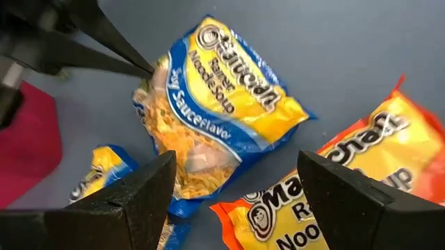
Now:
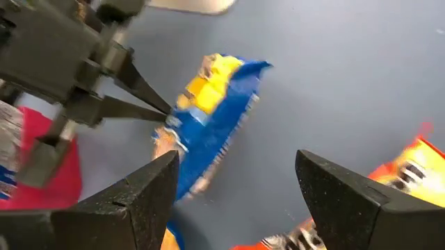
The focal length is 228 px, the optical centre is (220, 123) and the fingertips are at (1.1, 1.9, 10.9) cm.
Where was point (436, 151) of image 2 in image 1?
[411, 102]
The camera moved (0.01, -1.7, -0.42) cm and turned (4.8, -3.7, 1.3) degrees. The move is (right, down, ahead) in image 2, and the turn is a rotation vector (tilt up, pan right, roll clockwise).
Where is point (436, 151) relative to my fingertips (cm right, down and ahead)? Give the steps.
In image 1: (411, 102)
Lens distortion: small
With the camera's turn undone = (411, 102) rotated by (-4.8, 3.7, -1.3) degrees = (436, 116)
Shift in y = 116 - 151 = -35 px
Pixels from centre = 116 - 123 = -7 px
Depth = (focal length · move down - pixels from centre · move ahead) / shift = (228 · (-1.7) - (-7) · (-0.42)) / (-35) = (-387.6 - 2.94) / (-35) = -390.54 / (-35) = 11.2 cm
Right of the camera = (x - centre x) · depth / focal length = (436 - 220) · 11.2 / 228 = 10.6 cm
Down from the camera = (y - centre y) · depth / focal length = (151 - 123) · 11.2 / 228 = 1.4 cm
Offset = (right, down, depth) - fingertips = (10.6, 1.4, 11.2) - (1.1, 1.9, 10.9) = (9.5, -0.5, 0.3) cm
Between the fingers? no
